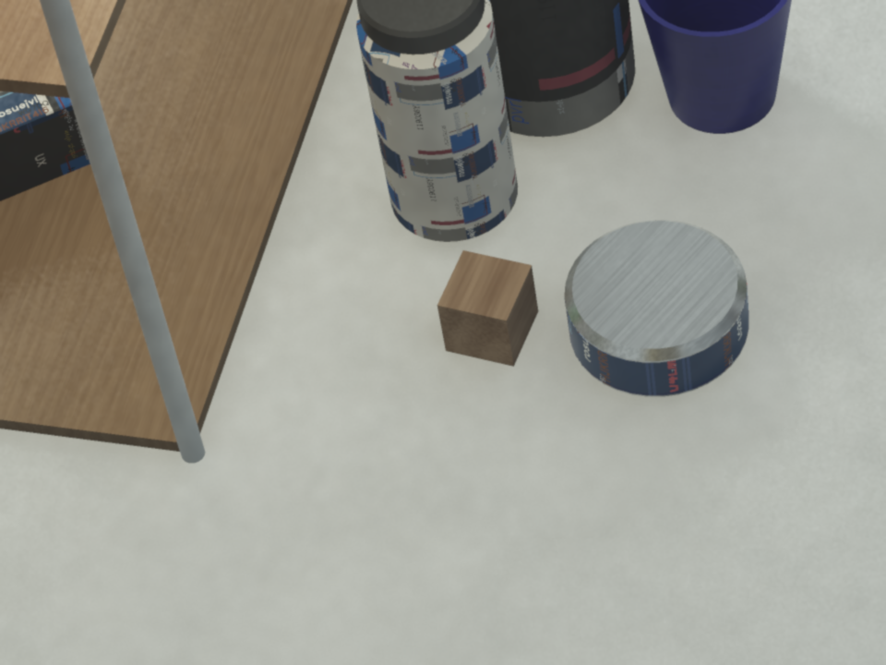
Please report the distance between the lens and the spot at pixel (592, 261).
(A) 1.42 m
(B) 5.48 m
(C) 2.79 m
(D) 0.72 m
(A) 1.42 m
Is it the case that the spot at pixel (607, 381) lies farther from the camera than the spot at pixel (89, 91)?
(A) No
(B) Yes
(B) Yes
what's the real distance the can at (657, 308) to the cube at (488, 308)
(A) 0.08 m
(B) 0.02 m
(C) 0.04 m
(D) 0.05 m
(A) 0.08 m
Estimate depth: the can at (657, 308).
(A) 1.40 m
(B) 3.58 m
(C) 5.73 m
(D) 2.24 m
(A) 1.40 m
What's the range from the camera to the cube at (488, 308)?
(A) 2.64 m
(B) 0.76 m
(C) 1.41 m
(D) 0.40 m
(C) 1.41 m
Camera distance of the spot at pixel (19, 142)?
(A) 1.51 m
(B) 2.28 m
(A) 1.51 m
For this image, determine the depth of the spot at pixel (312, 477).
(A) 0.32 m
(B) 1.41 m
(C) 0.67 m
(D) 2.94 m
(B) 1.41 m
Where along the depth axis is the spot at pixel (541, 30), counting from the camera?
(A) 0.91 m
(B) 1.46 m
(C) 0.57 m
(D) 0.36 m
(B) 1.46 m
